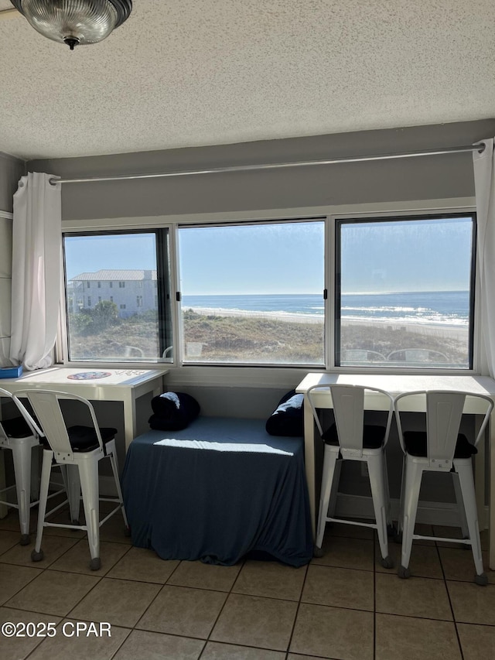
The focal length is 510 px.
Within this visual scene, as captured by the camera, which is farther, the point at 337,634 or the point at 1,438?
the point at 1,438

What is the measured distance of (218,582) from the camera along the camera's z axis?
2.62 metres

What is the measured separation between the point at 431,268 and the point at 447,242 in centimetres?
19

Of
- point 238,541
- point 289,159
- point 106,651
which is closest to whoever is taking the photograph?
point 106,651

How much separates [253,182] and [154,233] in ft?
2.73

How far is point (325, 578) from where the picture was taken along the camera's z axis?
8.61 feet

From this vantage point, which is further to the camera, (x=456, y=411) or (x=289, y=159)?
(x=289, y=159)

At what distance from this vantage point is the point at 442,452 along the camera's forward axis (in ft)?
8.38

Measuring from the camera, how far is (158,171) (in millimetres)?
3617

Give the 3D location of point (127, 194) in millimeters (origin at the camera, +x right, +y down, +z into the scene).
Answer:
(-878, -989, 3703)

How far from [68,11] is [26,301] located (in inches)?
102

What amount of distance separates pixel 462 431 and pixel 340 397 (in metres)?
1.08

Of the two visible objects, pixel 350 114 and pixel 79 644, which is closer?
pixel 79 644

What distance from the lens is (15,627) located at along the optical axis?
2293 millimetres

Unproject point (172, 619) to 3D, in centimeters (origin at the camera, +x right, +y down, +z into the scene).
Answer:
(-34, 132, 232)

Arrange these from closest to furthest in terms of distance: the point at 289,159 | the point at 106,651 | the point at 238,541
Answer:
the point at 106,651, the point at 238,541, the point at 289,159

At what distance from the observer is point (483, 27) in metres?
2.00

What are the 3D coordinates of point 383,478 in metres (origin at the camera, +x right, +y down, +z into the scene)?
(0.76, 0.83, 2.83)

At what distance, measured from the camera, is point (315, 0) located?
181cm

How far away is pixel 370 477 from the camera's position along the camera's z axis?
2709 mm

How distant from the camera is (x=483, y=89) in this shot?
8.57 ft

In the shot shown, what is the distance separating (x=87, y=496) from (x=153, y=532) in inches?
17.2

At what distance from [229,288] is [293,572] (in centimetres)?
191
